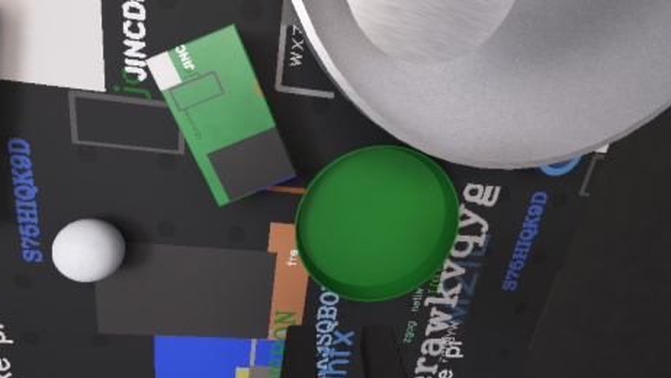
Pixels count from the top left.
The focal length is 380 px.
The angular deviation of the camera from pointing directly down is 20°.
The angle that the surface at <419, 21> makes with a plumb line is 90°.
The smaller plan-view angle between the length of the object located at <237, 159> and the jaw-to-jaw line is 68°.
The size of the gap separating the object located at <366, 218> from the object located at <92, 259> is 110 mm.
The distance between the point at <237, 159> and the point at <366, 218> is 105 mm.
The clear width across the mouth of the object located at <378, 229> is 113 mm.
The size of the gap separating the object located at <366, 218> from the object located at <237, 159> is 14 mm.
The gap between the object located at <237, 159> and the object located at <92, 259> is 71 mm.
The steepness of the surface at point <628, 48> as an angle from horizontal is 79°.
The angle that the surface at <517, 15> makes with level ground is 49°.
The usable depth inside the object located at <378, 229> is 14 mm.
